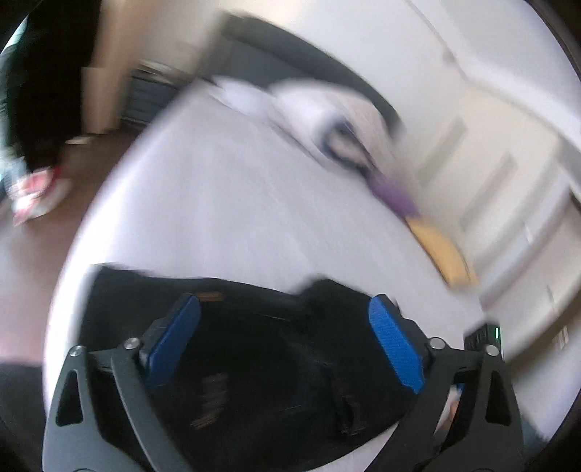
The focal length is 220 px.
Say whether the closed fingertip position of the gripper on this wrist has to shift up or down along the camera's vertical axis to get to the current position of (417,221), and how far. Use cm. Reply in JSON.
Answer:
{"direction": "up", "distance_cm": 12.1}

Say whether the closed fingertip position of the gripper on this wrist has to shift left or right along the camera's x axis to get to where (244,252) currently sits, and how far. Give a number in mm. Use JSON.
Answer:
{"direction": "left", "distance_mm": 87}

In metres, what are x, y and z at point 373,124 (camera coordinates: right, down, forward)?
(0.567, -0.726, 1.249)

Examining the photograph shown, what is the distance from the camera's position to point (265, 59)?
1362 millimetres

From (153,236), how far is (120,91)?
1580mm

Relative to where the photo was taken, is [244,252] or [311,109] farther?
[311,109]

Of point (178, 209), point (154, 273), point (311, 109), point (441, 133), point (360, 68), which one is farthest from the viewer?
point (441, 133)

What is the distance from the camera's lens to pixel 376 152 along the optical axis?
121.8 cm

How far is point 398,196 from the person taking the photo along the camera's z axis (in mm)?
1207

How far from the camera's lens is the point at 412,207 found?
3.936 ft

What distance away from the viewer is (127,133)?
1375mm

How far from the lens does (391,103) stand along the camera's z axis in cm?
184.9

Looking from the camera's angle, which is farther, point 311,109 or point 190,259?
point 311,109

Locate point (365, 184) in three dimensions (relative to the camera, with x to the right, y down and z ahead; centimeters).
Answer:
(49.1, -32.2, 131.8)

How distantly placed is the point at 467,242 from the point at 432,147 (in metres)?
1.297

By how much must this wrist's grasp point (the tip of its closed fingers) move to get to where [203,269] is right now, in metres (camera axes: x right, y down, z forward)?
(-0.145, 0.024, 0.241)

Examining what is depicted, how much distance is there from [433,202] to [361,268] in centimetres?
255.8

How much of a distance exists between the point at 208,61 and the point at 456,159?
3.024 m

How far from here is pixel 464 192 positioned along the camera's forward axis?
2.111m

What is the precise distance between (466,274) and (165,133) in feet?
4.713

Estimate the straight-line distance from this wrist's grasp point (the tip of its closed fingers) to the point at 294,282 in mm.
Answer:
345

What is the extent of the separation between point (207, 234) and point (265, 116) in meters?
1.082

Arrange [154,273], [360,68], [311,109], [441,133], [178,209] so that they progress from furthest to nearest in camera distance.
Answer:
[441,133] > [360,68] > [311,109] > [178,209] > [154,273]

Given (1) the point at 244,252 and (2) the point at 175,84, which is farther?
(2) the point at 175,84

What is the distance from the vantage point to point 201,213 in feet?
1.568

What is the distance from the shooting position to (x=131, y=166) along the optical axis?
453 millimetres

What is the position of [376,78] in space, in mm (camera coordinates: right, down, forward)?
(874, -1525, 1650)
